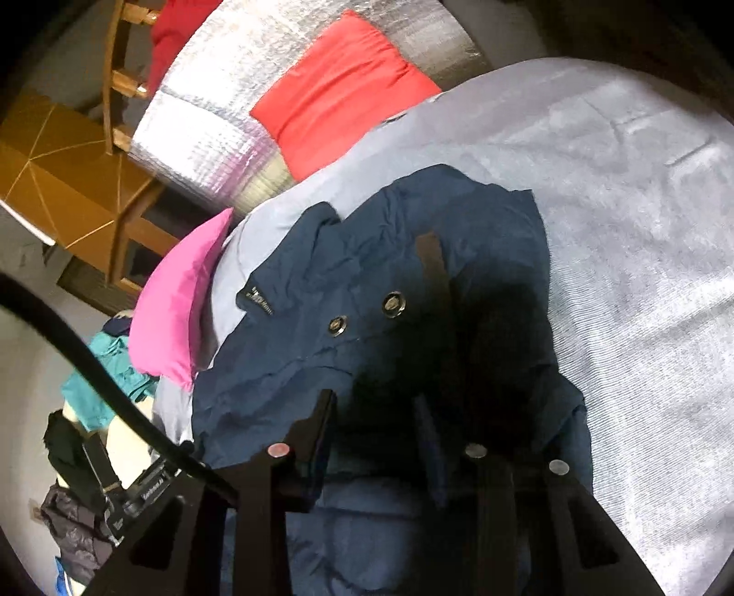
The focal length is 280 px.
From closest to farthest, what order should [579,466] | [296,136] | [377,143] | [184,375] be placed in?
[579,466]
[377,143]
[184,375]
[296,136]

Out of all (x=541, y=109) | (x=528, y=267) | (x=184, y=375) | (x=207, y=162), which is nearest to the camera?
(x=528, y=267)

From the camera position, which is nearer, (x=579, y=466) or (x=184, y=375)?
(x=579, y=466)

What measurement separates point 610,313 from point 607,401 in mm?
48

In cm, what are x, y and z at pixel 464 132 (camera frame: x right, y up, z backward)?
(11.3, 22.7, -26.9)

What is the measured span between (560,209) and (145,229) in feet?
3.466

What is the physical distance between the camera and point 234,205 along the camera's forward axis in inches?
34.65

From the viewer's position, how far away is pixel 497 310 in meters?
0.120

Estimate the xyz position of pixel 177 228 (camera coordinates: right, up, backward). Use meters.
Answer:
(-0.682, 0.332, -0.788)

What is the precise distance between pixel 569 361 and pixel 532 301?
4.5 cm

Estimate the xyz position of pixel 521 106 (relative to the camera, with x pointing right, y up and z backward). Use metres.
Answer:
(0.176, 0.254, -0.222)

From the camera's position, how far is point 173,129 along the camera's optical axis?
570 millimetres

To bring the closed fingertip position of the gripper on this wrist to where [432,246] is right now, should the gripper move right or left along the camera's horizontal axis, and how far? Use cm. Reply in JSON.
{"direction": "right", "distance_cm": 3.3}

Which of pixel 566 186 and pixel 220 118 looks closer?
pixel 566 186

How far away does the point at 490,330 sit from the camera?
11.9 cm

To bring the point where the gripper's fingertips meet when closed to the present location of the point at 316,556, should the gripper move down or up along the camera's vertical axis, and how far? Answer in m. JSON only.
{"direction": "down", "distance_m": 0.125}

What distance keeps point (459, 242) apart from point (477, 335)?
2.17 inches

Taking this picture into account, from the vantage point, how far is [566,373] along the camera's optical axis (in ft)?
0.397

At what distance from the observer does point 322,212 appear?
31.6cm

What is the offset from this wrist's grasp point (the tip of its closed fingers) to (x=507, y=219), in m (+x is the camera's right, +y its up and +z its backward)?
(0.073, 0.093, -0.005)

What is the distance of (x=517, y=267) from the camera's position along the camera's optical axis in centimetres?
12.1

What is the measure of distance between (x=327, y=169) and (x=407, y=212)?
37.8 cm

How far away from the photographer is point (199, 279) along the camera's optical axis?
1.665 ft

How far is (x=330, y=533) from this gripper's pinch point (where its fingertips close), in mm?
106

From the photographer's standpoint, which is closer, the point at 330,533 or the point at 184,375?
the point at 330,533

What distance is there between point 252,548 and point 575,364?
6.17 inches

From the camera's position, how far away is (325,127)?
0.516 meters
